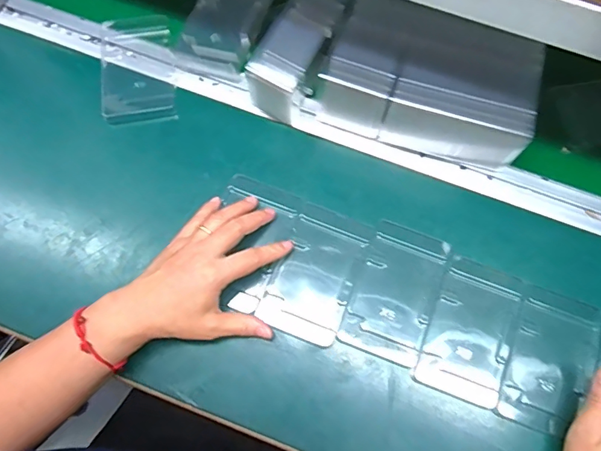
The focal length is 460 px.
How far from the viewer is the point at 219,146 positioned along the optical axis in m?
0.50

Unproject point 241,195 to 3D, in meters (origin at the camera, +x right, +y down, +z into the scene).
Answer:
(-0.060, -0.031, 0.474)

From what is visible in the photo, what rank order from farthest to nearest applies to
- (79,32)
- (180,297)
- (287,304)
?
(79,32) → (287,304) → (180,297)

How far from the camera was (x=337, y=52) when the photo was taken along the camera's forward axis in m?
0.45

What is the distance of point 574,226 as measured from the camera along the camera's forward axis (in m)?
0.46

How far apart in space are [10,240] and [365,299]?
1.186ft

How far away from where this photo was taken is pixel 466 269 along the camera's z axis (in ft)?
1.45

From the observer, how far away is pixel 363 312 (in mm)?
439

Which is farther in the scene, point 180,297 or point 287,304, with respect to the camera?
point 287,304

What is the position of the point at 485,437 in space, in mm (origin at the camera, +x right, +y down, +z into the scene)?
(166, 190, 401)

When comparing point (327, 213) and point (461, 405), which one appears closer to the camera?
point (461, 405)

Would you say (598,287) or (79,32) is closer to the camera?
(598,287)

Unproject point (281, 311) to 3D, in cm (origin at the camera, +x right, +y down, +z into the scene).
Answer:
(-1.8, 8.3, 44.4)

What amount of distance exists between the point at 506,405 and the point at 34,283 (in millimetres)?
466

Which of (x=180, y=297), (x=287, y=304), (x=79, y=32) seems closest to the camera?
(x=180, y=297)

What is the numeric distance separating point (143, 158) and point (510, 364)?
0.42 meters

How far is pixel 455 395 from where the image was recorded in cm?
41.4

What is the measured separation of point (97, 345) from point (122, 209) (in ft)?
0.49

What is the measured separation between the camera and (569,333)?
16.66 inches

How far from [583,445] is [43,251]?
527 mm

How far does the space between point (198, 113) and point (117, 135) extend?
0.09 meters

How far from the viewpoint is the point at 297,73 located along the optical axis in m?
0.43

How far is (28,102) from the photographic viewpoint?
0.52 metres
